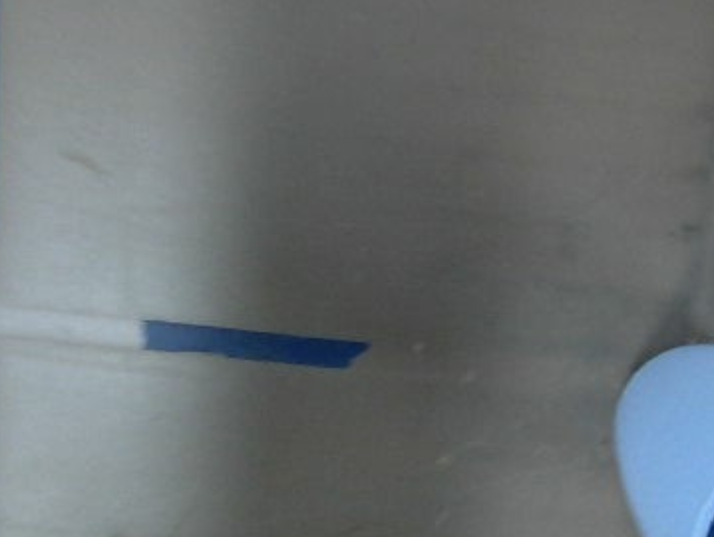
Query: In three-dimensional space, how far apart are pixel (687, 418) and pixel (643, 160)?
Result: approx 8.9 centimeters
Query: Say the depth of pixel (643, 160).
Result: Maybe 29.4 centimeters.
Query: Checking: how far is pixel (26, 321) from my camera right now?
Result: That's 30.9 centimeters.
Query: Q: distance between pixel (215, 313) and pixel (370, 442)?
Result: roughly 6.8 centimeters
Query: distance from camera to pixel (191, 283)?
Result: It's 30.5 centimeters away.
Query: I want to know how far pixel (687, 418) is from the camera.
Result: Looks like 24.6 centimeters.
